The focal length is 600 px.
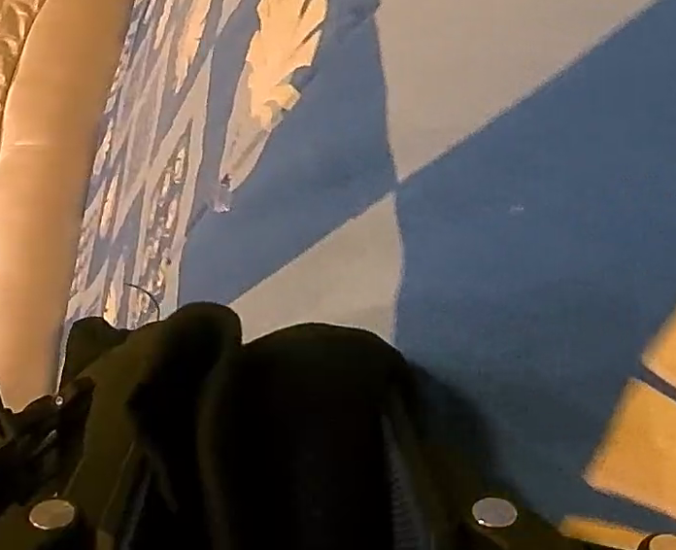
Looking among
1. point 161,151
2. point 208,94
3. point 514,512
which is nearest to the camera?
point 514,512

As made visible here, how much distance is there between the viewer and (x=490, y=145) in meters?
0.13

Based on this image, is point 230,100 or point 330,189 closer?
point 330,189

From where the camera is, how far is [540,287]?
112mm

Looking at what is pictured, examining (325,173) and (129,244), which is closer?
(325,173)

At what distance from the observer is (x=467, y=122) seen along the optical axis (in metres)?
0.14

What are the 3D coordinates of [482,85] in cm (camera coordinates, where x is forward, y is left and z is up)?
(13.8, -3.6, 4.6)

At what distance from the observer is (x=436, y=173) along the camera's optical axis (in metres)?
0.15

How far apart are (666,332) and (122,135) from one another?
3.323ft

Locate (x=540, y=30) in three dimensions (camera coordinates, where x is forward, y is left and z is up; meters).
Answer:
(0.121, -0.047, 0.054)

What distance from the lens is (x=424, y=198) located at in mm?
153

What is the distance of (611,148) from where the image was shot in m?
0.10

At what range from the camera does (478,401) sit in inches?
4.79

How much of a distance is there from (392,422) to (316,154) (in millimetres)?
136

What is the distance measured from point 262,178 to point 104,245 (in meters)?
0.69

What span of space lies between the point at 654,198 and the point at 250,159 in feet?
0.75

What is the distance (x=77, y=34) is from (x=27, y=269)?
2.148 ft

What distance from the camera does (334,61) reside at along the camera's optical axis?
0.22 metres

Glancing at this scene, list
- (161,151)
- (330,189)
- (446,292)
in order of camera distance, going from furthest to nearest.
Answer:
(161,151) → (330,189) → (446,292)

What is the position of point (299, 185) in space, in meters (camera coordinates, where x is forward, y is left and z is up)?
(0.227, 0.015, 0.035)

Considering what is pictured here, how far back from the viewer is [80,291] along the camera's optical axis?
1.05 m

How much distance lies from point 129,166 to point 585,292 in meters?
0.79
